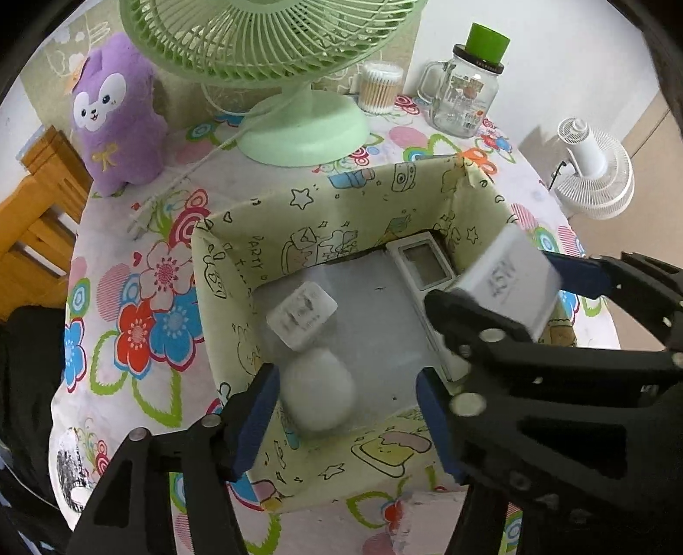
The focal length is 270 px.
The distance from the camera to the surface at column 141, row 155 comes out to 232 mm.
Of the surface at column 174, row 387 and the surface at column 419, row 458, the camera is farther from the surface at column 174, row 387.
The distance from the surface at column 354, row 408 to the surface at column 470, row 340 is 131 mm.
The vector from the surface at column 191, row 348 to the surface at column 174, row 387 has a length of 37 mm.
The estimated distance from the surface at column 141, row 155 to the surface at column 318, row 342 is 307 mm.
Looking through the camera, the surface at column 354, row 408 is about 177 mm away.
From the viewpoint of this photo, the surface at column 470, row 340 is 74 mm away.
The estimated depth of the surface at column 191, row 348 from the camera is 192 mm.
